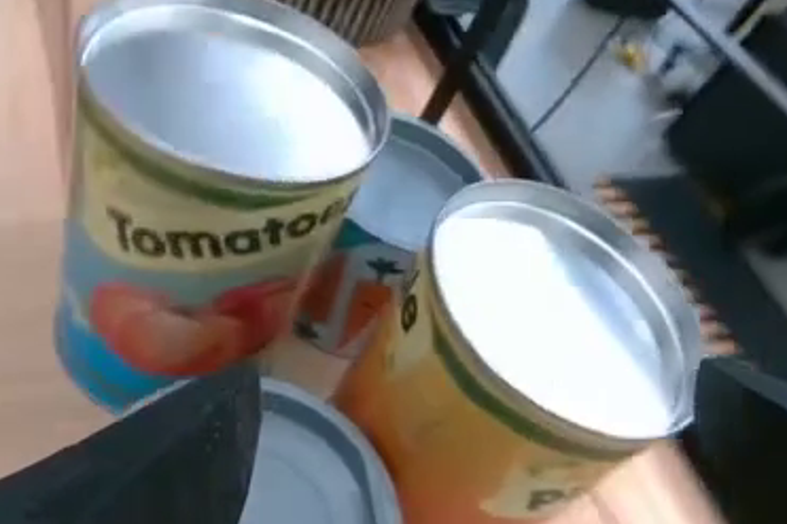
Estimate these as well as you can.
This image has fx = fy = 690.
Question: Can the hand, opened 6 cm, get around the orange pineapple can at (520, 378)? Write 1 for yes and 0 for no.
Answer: 0

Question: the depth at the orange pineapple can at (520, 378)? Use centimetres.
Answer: 13.2 cm

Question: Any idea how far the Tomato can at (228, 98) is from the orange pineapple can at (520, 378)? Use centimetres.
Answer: 8.5 cm

